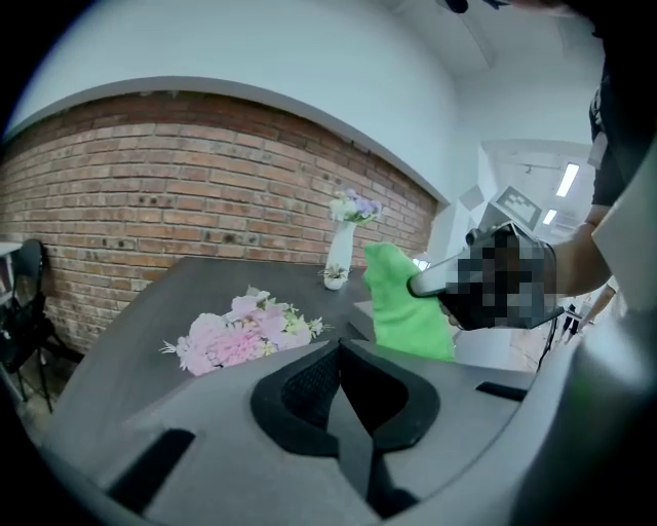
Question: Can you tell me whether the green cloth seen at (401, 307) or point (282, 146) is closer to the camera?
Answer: the green cloth seen at (401, 307)

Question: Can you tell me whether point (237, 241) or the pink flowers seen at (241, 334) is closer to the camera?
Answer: the pink flowers seen at (241, 334)

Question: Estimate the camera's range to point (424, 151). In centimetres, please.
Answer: about 80.0 centimetres

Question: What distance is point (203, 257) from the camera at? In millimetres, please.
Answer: about 529 millimetres

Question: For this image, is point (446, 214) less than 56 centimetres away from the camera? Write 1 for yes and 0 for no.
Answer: 0

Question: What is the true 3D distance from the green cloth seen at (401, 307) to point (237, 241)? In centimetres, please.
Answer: about 65.7 centimetres

